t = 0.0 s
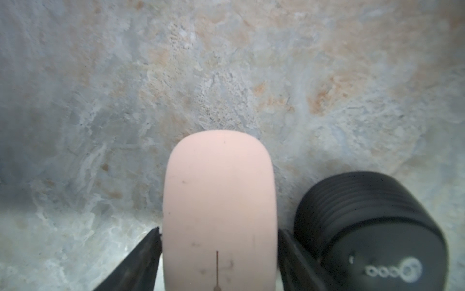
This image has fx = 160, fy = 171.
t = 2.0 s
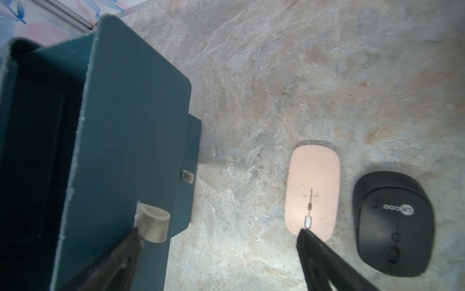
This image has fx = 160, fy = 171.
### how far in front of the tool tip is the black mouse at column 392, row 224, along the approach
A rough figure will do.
5 cm.

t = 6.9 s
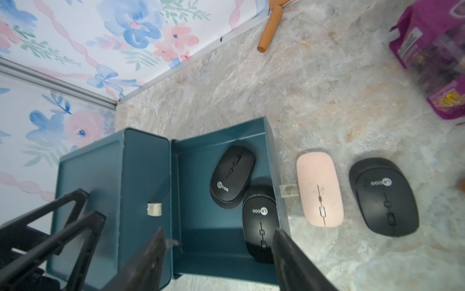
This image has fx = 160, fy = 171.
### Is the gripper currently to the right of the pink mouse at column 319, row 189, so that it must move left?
No.

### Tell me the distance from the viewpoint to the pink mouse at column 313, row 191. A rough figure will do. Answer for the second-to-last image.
20 cm.

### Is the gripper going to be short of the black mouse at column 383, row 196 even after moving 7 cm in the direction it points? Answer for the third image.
Yes.

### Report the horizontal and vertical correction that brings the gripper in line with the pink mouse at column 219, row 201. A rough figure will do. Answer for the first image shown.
Left by 0 cm and up by 3 cm.

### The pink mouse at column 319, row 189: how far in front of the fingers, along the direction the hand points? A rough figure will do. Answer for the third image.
14 cm.

